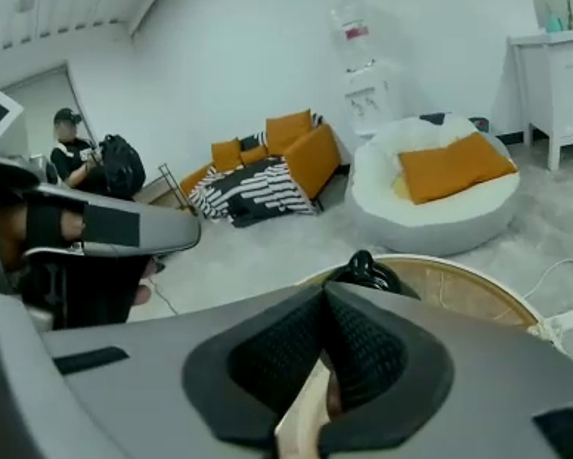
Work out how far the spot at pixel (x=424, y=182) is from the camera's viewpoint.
It's about 921 millimeters away.

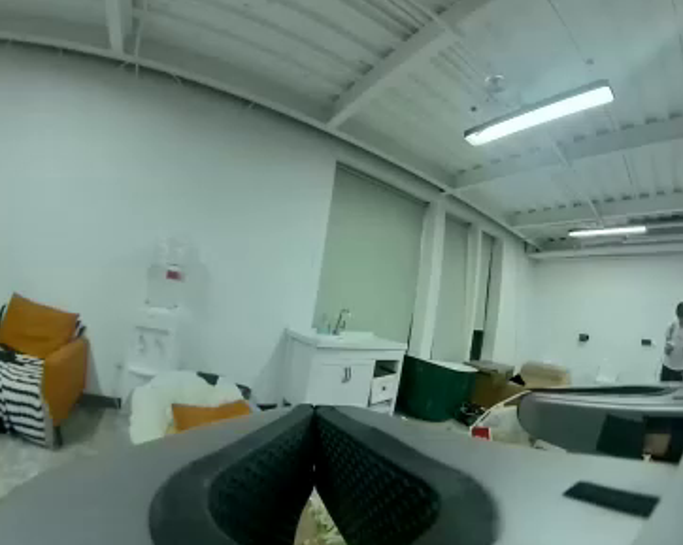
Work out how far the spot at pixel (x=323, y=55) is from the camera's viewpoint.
It's about 1854 millimeters away.

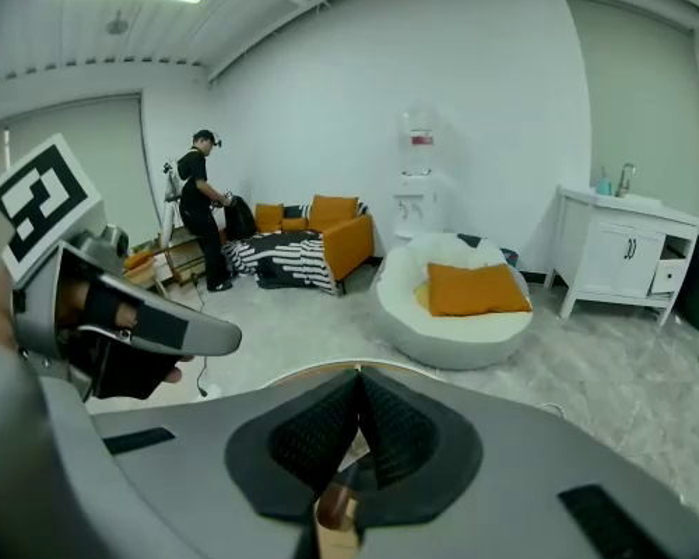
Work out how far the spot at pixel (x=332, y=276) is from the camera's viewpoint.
It's about 1566 millimeters away.

